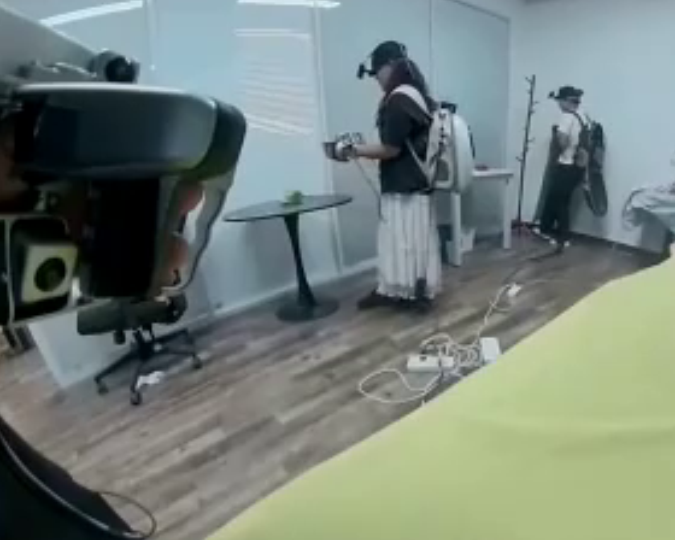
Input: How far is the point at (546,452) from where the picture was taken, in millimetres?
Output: 254 millimetres
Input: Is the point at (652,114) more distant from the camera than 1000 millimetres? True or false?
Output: true
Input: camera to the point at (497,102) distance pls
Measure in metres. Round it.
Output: 3.56 metres
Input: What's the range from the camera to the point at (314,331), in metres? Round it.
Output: 2.27 metres
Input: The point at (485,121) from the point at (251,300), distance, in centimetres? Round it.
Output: 281 centimetres
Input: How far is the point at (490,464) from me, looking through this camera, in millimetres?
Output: 259 millimetres
